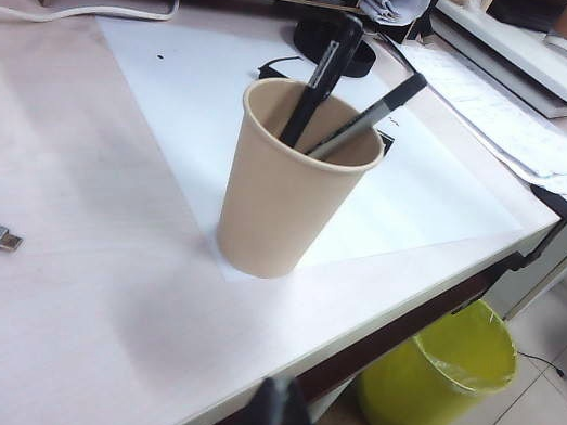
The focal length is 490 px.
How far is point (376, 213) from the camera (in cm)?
37.9
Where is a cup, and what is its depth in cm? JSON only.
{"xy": [282, 187], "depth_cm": 23.6}
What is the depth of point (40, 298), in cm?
22.2
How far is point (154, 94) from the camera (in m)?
0.372
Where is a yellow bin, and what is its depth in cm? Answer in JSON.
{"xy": [441, 387], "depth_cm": 83.0}
